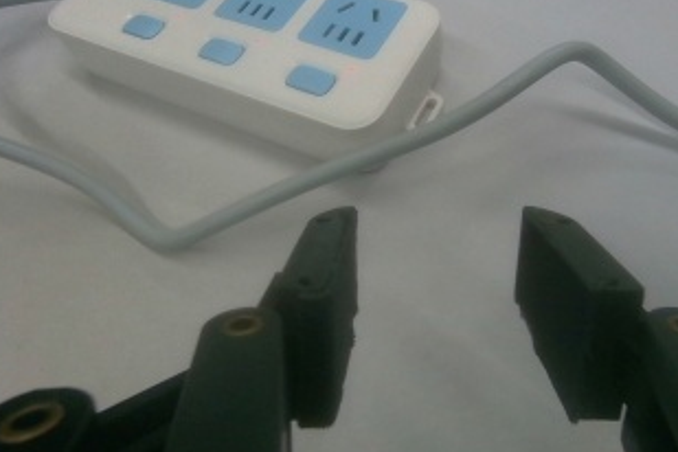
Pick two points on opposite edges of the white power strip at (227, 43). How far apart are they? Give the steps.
True span ≈ 17.5 cm
Opposite edges: (61, 2), (438, 96)
Span in the image = √((438 − 61)² + (96 − 2)²) = 389 px
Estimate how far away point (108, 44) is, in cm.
19.7
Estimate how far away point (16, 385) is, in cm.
16.0
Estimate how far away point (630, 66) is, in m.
0.206
